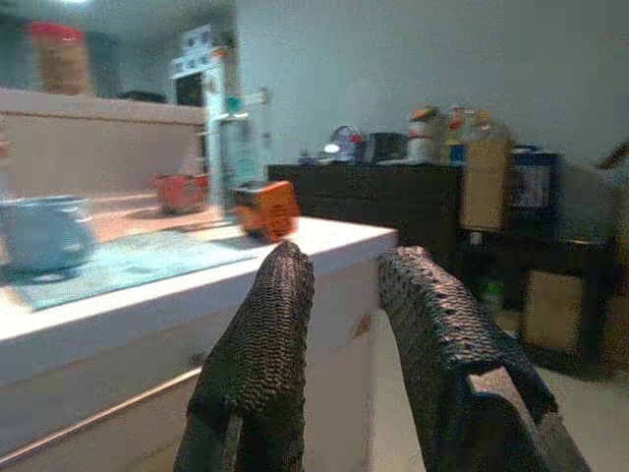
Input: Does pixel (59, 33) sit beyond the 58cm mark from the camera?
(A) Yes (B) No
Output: (A)
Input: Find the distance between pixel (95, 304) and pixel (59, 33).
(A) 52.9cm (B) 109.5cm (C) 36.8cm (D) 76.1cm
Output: (D)
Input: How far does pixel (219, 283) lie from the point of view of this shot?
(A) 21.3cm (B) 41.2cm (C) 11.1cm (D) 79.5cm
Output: (B)
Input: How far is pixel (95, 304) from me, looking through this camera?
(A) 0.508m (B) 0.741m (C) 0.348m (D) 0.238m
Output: (C)
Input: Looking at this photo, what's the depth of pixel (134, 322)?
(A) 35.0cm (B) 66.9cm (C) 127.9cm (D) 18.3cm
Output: (A)
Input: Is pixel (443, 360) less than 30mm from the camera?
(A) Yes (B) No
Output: (B)
